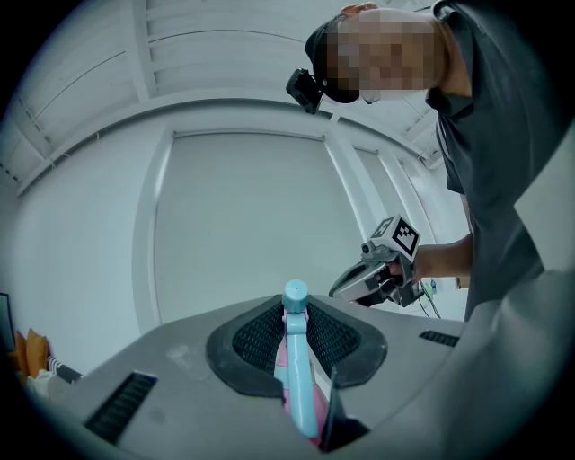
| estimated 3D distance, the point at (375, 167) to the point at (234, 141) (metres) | 1.733 |
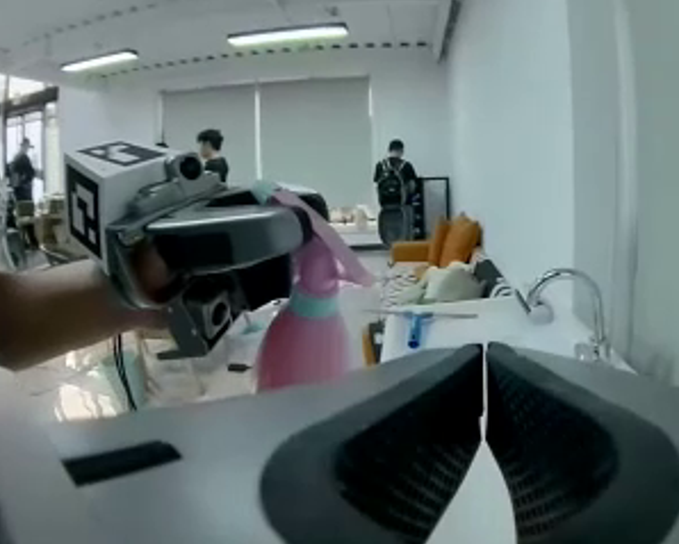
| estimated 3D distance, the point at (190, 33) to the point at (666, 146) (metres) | 4.185 |
